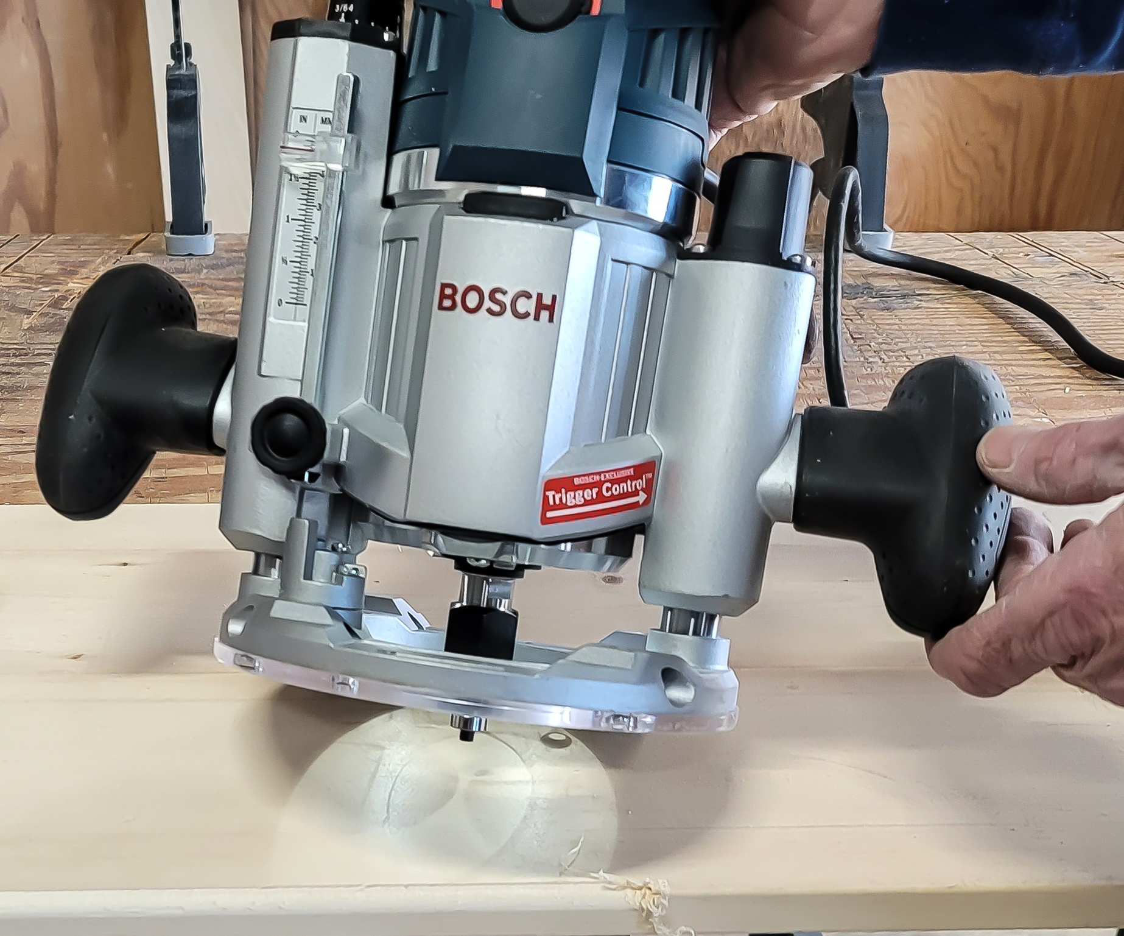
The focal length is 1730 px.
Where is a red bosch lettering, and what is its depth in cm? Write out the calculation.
Position in the image: (499, 302)
Edges: (438, 295), (561, 309)
Apparent size = sqrt((561 - 438)^2 + (309 - 295)^2) = 124 px
Actual size: about 3.7 cm
Distance from the camera = focal length * actual size / apparent size = 1730 * 3.7 / 124 = 51.6 cm
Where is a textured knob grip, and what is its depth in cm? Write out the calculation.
Position in the image: (912, 490)
Edges: (903, 377), (934, 638)
Apparent size = sqrt((934 - 903)^2 + (638 - 377)^2) = 263 px
Actual size: about 8.3 cm
Distance from the camera = focal length * actual size / apparent size = 1730 * 8.3 / 263 = 54.6 cm
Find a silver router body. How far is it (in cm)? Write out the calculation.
Position in the image: (495, 419)
Edges: (270, 59), (725, 728)
Apparent size = sqrt((725 - 270)^2 + (728 - 59)^2) = 809 px
Actual size: about 25.3 cm
Distance from the camera = focal length * actual size / apparent size = 1730 * 25.3 / 809 = 54.1 cm
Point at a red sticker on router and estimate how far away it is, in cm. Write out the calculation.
Position in the image: (597, 493)
Edges: (543, 507), (654, 480)
Apparent size = sqrt((654 - 543)^2 + (507 - 480)^2) = 114 px
Actual size: about 3.5 cm
Distance from the camera = focal length * actual size / apparent size = 1730 * 3.5 / 114 = 53.1 cm
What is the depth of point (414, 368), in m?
0.53
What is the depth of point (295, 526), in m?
0.55
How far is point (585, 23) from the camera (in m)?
0.52
